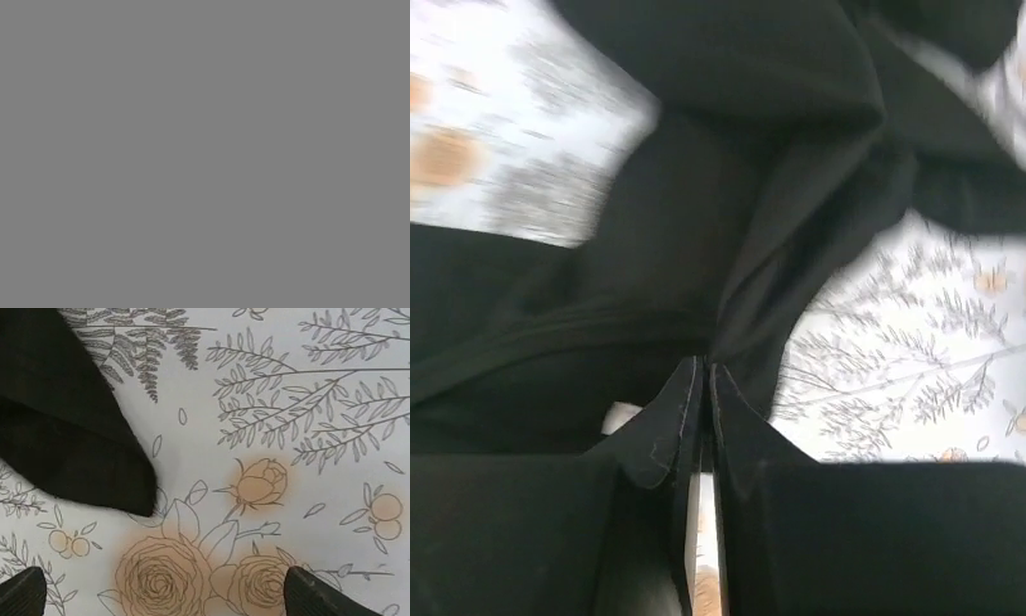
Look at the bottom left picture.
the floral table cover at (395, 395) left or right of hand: right
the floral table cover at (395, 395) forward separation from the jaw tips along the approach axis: 2.3 in
